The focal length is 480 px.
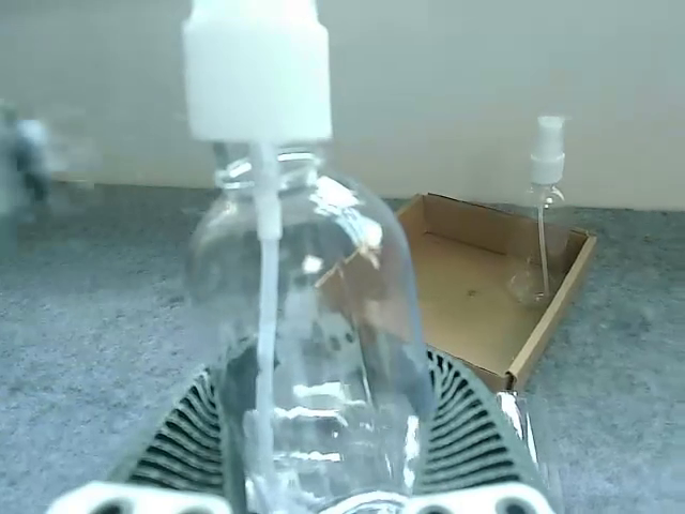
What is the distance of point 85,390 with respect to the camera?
362mm

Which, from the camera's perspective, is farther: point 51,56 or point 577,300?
point 51,56

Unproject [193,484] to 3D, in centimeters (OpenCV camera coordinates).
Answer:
(-2.8, 3.9, 8.4)

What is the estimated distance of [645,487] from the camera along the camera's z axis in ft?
0.83

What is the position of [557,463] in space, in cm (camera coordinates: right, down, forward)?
(11.3, 11.4, 27.0)

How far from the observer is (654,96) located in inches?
15.42

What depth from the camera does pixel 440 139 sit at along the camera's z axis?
468 millimetres

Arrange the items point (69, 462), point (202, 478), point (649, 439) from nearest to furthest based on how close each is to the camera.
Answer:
1. point (202, 478)
2. point (649, 439)
3. point (69, 462)

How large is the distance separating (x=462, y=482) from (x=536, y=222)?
29.0cm

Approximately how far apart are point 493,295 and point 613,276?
3.70 inches

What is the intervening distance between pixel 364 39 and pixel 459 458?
414mm

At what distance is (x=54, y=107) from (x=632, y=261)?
65.1cm

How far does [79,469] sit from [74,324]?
15.4 centimetres

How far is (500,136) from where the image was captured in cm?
44.9

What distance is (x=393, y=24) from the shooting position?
0.42m

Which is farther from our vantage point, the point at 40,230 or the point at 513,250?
the point at 40,230

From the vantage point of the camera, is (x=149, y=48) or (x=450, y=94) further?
(x=149, y=48)

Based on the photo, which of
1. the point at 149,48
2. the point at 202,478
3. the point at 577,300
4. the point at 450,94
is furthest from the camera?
the point at 149,48

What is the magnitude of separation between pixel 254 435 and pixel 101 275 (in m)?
0.44

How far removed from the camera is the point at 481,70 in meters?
0.42

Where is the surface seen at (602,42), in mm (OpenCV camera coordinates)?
(194, -168, 379)

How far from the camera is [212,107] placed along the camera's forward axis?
0.08 m

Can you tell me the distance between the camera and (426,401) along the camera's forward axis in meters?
0.10
